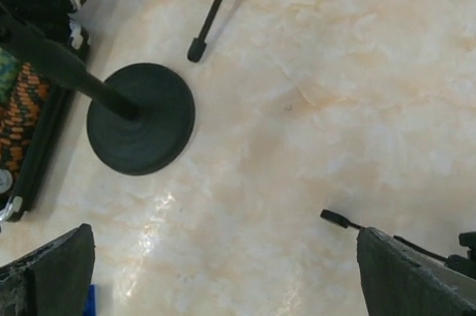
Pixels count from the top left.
Input: How far must I push the gripper forward so the fingertips line up with the round-based stand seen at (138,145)? Use millimeters. Just the number.
Output: 205
Input: Give the lateral move that would center the gripper on the round-based stand. Use millimeters. Just the number. Use signs: + is left.
Output: 86
